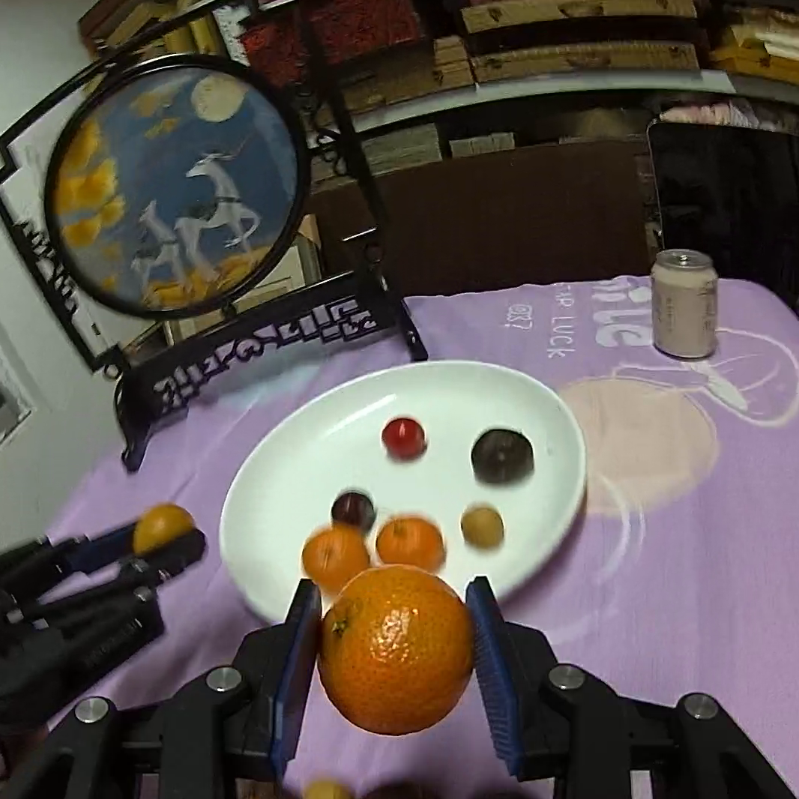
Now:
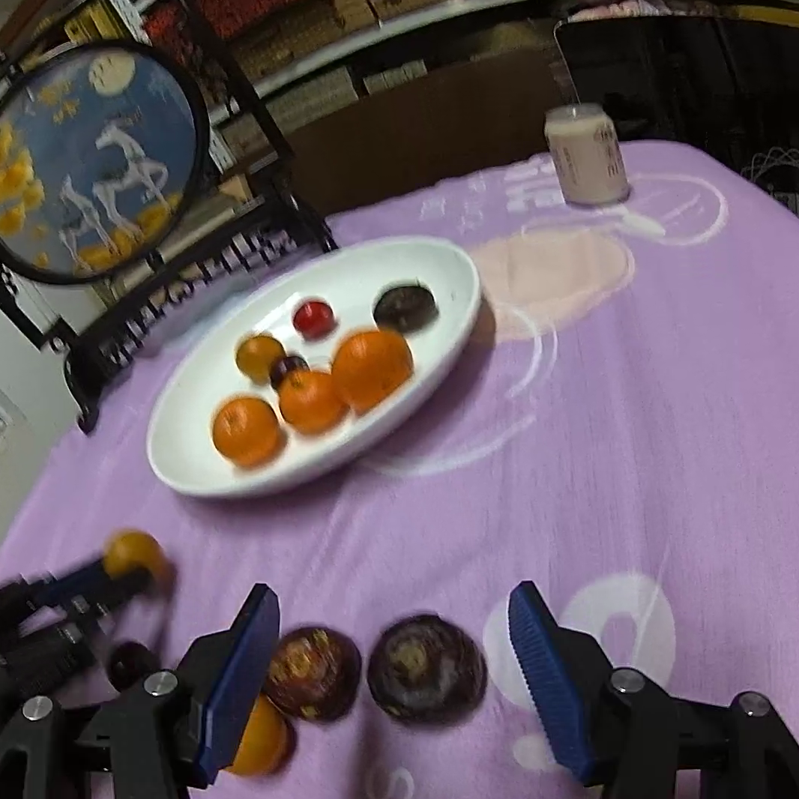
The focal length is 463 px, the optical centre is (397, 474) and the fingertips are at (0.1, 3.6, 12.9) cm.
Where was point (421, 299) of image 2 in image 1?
[521, 452]
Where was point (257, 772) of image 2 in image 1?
out of view
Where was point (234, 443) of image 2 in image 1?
[328, 575]
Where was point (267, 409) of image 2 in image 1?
[363, 547]
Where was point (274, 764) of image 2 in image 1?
out of view
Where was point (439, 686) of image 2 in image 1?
out of view
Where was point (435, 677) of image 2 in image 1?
out of view
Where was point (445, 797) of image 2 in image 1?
out of view
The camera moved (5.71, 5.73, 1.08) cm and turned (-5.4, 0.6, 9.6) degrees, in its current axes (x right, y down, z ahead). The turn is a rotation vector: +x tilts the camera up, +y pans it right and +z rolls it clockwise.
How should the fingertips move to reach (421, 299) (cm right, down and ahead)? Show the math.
Same point in image 1: (521, 452)
Lens distortion: too large to triangulate
Depth by eye ≈ 27.8 cm
Right of the camera ≈ 1.5 cm
Down from the camera ≈ -11.1 cm
From the fingertips = (right, down, depth) − fingertips = (1.5, -11.1, 27.8) − (0.1, 3.6, 12.9) = (1.4, -14.7, 14.9) cm
If I closed now, would that point be between the fingertips? no
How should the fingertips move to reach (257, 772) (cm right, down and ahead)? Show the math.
Same point in image 1: out of view, so can't triangulate
Depth by eye ≈ 14.2 cm
Right of the camera ≈ -5.3 cm
Down from the camera ≈ 11.2 cm
From the fingertips = (right, down, depth) − fingertips = (-5.3, 11.2, 14.2) − (0.1, 3.6, 12.9) = (-5.4, 7.6, 1.3) cm
If I closed now, would that point be between the fingertips? no
